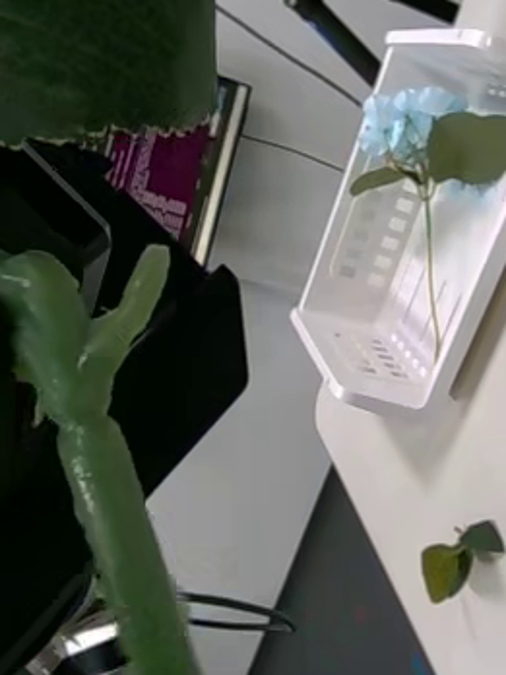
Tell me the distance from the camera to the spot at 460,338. About 0.74 m.
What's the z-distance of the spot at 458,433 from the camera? About 0.76 m.
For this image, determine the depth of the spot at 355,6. About 2.34 m.
